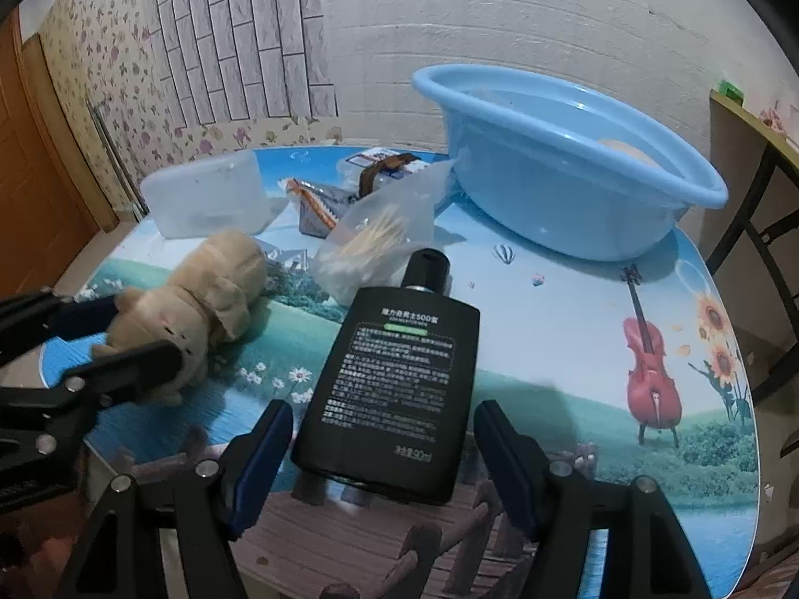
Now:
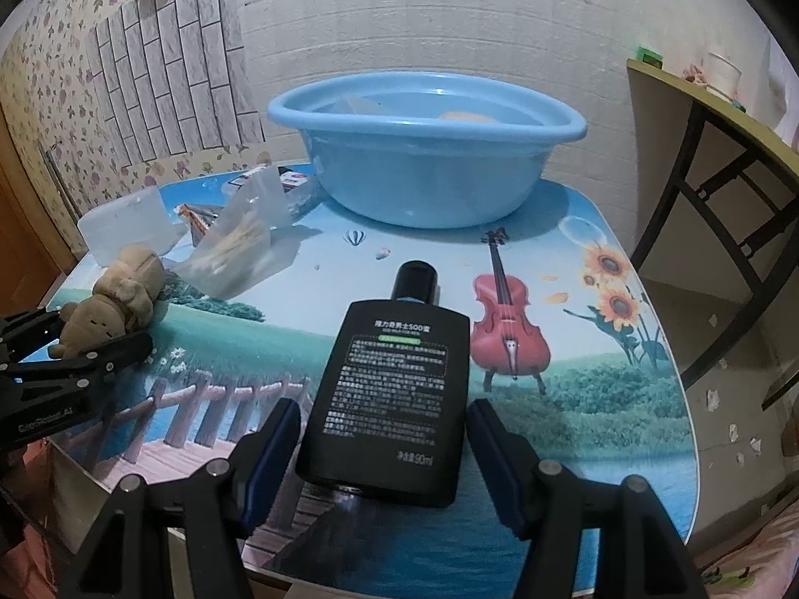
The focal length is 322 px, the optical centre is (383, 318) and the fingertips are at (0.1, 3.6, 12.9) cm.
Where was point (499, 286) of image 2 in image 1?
[643, 333]
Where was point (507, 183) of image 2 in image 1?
[649, 228]
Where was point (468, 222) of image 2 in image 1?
[611, 257]
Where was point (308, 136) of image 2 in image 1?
[460, 122]
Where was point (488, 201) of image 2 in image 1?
[631, 241]
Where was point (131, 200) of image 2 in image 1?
[220, 165]
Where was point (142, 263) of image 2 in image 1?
[246, 260]
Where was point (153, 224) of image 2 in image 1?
[245, 195]
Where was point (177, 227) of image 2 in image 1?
[271, 202]
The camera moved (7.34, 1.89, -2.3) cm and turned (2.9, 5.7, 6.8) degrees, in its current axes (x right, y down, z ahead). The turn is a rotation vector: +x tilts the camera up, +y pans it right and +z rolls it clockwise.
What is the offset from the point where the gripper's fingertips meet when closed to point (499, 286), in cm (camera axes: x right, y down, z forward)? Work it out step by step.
Same point in image 1: (643, 333)
Lens distortion: too large to triangulate
Depth by eye ≈ 18.9 cm
Right of the camera ≈ 7.2 cm
Down from the camera ≈ -2.0 cm
Offset = (right, down, depth) − fingertips = (7.2, -2.0, 18.9) − (0.1, 3.6, 12.9) = (7.1, -5.6, 6.0) cm
Between the fingers? no
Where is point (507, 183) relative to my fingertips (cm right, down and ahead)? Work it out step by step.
Same point in image 1: (649, 228)
Lens distortion: too large to triangulate
Depth by eye ≈ 17.6 cm
Right of the camera ≈ 7.7 cm
Down from the camera ≈ -8.4 cm
Offset = (right, down, depth) − fingertips = (7.7, -8.4, 17.6) − (0.1, 3.6, 12.9) = (7.6, -12.0, 4.7) cm
Between the fingers? no
